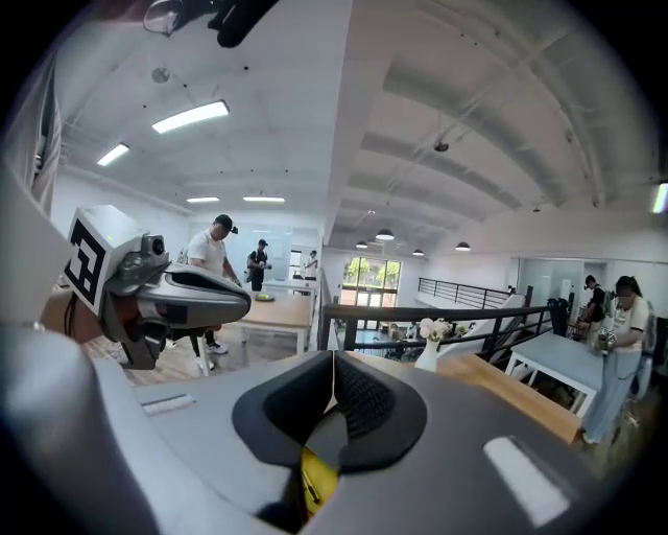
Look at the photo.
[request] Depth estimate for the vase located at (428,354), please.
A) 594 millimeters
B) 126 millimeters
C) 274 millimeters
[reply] A) 594 millimeters
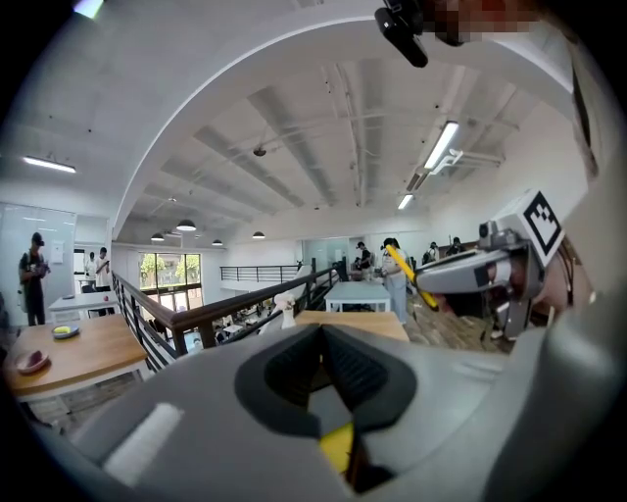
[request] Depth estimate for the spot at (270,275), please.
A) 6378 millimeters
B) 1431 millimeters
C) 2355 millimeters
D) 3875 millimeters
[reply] A) 6378 millimeters
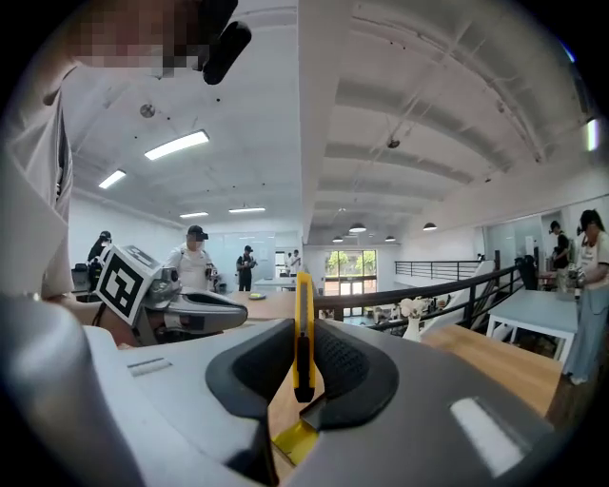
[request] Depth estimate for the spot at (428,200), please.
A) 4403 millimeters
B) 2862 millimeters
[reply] A) 4403 millimeters
